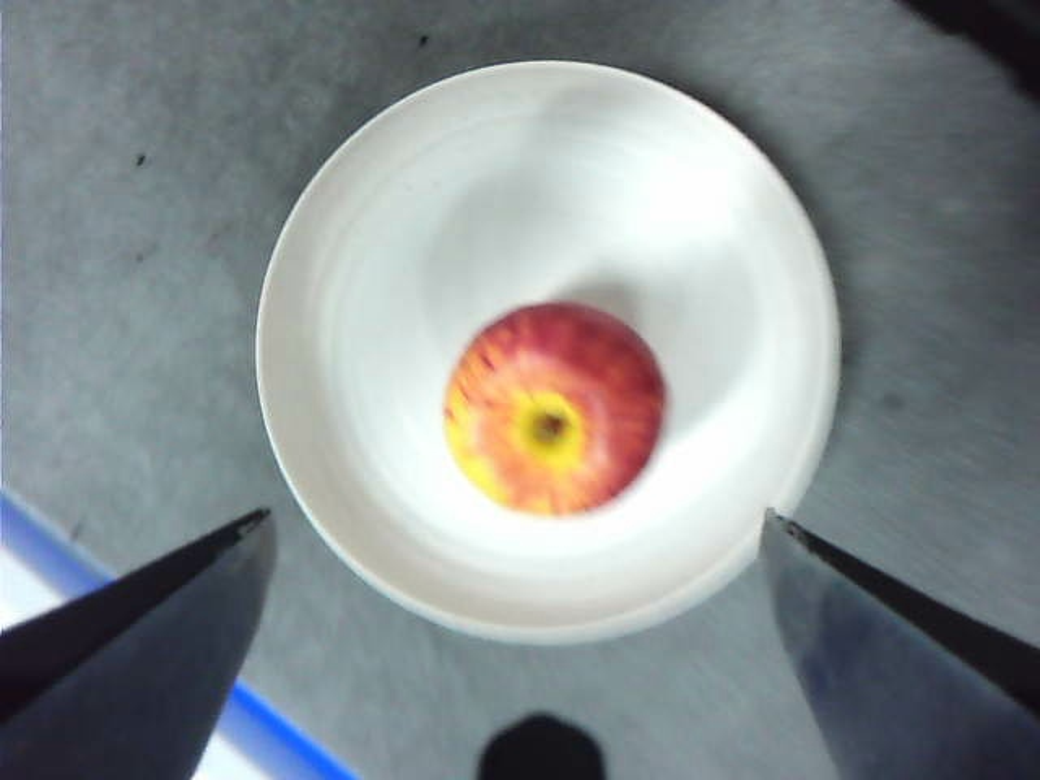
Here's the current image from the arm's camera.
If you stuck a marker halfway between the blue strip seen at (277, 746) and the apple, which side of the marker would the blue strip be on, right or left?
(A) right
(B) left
B
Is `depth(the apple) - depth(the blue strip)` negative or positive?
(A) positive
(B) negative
B
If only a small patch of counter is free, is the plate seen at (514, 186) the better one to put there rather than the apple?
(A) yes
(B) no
B
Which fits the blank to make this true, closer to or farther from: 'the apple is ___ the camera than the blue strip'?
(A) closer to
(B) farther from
A
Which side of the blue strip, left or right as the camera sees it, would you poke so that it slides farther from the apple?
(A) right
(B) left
A
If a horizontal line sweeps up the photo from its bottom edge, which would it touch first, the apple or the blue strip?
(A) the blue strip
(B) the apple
A
